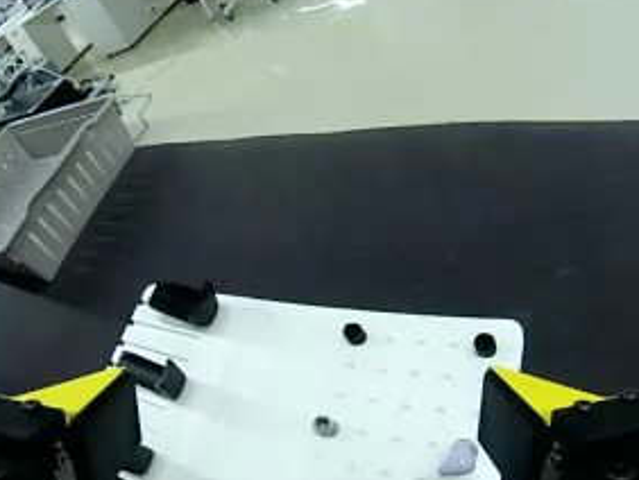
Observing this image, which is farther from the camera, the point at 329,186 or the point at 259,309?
the point at 329,186

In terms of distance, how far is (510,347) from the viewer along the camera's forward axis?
249 mm

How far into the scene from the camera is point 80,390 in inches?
3.37

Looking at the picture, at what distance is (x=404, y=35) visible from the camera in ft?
6.606

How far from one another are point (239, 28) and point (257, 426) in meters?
2.975

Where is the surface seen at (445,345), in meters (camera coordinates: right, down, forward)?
(0.073, 0.062, 0.268)

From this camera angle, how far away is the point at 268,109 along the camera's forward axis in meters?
2.036

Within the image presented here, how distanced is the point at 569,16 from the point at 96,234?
1.962 metres

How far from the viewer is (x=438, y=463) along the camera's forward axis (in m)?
0.227

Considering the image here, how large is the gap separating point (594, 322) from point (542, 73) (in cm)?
155.9

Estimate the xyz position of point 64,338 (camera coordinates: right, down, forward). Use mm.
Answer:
(-243, 97, 407)

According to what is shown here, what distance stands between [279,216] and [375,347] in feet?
0.510

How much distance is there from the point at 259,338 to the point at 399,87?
1.632 metres

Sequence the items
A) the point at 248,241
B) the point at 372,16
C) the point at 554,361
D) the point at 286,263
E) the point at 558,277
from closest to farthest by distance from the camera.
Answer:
the point at 554,361
the point at 558,277
the point at 286,263
the point at 248,241
the point at 372,16

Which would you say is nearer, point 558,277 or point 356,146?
point 558,277

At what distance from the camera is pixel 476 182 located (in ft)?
1.110

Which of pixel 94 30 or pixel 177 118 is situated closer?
pixel 177 118

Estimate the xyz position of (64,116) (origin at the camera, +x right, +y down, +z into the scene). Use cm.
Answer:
(-36.8, -17.3, 60.5)

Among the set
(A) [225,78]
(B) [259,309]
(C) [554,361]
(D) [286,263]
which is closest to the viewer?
(C) [554,361]

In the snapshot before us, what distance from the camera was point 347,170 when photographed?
40.0 centimetres

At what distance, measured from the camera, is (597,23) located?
155.0cm

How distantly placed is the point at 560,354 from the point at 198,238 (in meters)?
0.310

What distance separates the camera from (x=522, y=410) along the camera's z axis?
85mm
